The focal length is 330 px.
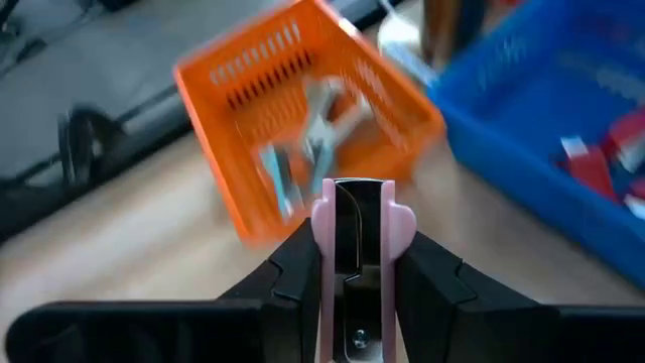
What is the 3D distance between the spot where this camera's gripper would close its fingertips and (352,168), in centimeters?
10.4

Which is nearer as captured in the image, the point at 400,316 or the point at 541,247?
the point at 400,316

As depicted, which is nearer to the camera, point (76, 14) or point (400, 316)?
point (400, 316)

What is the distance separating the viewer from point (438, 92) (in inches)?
6.48

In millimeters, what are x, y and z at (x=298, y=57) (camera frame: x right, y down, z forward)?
(-21, -99, 256)

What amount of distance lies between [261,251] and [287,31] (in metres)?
0.16

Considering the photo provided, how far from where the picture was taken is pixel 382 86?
18.8 cm

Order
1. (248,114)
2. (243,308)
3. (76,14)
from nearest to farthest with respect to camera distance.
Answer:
(243,308) → (248,114) → (76,14)

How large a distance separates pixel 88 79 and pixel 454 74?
2417mm

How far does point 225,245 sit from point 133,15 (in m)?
2.58

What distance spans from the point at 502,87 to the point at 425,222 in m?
0.10

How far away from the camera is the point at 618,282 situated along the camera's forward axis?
0.511 feet

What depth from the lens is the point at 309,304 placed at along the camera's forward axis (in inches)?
2.87

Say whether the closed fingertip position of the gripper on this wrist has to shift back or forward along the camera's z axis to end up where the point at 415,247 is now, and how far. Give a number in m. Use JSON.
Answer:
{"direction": "back", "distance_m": 0.027}

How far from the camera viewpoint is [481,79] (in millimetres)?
186

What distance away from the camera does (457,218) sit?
188 mm

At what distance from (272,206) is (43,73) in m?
2.75

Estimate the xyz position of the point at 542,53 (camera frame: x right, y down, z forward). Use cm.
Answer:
(13.5, -8.1, 20.1)

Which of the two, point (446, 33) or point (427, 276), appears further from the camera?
point (446, 33)

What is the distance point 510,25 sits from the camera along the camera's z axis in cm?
17.1

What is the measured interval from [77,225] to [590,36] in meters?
0.38

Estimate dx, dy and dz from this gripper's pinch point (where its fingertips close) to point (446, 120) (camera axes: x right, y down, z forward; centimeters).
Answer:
(5.1, -5.1, 5.4)

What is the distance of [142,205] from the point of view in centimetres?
25.2

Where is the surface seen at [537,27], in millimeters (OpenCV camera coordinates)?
(121, -89, 183)

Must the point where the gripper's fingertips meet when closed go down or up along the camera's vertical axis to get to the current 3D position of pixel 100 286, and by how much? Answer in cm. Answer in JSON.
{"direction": "down", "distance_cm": 5.3}

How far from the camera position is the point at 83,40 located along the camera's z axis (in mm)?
2185

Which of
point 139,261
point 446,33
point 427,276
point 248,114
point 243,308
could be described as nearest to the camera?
point 243,308
